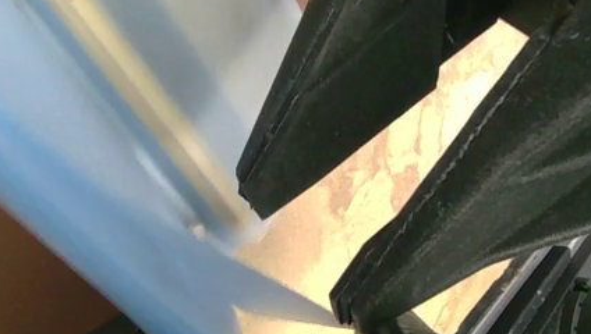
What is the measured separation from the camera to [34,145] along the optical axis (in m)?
0.098

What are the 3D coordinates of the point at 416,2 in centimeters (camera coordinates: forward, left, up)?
(12.0, -2.4, 3.3)

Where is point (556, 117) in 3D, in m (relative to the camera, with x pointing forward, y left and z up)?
(0.084, -0.037, 0.007)

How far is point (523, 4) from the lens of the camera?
0.143 meters

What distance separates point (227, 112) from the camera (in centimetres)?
17.1

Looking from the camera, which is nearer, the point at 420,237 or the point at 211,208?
the point at 420,237

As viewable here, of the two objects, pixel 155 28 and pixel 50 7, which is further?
pixel 155 28

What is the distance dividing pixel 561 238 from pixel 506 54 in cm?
22.8

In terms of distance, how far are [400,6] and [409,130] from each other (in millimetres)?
134

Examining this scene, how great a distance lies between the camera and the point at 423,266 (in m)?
0.101

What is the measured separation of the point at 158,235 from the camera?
0.130 meters

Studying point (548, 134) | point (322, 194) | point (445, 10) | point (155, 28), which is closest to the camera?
point (548, 134)

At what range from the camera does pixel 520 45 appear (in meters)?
0.333

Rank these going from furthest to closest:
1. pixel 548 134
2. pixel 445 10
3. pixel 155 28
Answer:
pixel 155 28
pixel 445 10
pixel 548 134

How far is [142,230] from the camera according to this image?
0.123 metres

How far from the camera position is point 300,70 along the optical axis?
4.50 inches

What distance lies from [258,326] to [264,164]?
0.276 ft

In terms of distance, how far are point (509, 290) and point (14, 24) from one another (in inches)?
12.38

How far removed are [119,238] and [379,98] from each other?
6.3cm

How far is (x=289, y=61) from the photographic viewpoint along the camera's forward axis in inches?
4.56

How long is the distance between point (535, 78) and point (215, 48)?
10.1 centimetres

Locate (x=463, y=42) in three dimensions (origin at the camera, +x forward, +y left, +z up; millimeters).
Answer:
(146, -41, 30)
